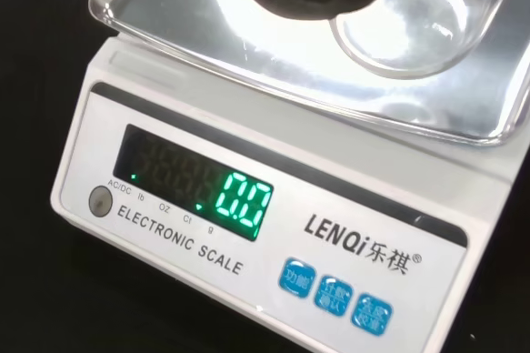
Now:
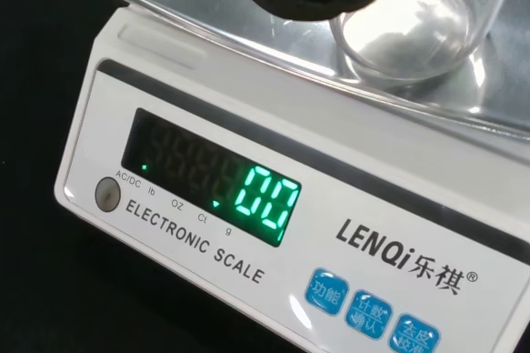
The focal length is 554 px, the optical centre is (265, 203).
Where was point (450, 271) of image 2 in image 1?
[399, 254]
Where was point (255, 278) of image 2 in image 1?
[234, 270]
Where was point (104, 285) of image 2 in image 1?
[96, 284]
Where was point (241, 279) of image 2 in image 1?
[222, 272]
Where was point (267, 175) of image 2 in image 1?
[244, 180]
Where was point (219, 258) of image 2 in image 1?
[203, 254]
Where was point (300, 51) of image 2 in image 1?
[269, 73]
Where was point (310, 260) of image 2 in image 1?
[282, 251]
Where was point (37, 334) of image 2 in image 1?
[36, 330]
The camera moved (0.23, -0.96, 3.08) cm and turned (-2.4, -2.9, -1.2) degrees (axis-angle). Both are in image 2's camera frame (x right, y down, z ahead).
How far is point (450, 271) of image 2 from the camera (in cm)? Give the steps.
In image 1: (399, 254)
Lens distortion: small
Corrected for the turn = (399, 254) rotated by (2.4, 2.9, 1.2) degrees = (428, 234)
Shift in y = 234 − 271 = -37 px
Pixels from centre = 234 − 203 = 31 px
Depth = (focal length × move down − pixels from centre × move ahead) ÷ shift = (554 × (-0.96) − 31 × 3.08) ÷ (-37) = (-531.84 − 95.48) ÷ (-37) = -627.32 ÷ (-37) = 17.0 cm
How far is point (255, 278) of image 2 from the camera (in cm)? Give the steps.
In image 1: (234, 270)
Lens distortion: small
Corrected for the turn = (234, 270) rotated by (2.4, 2.9, 1.2) degrees = (261, 246)
Shift in y = 246 − 278 = -32 px
Pixels from centre = 246 − 203 = 43 px
Depth = (focal length × move down − pixels from centre × move ahead) ÷ shift = (554 × (-0.96) − 43 × 3.08) ÷ (-32) = (-531.84 − 132.44) ÷ (-32) = -664.28 ÷ (-32) = 20.8 cm
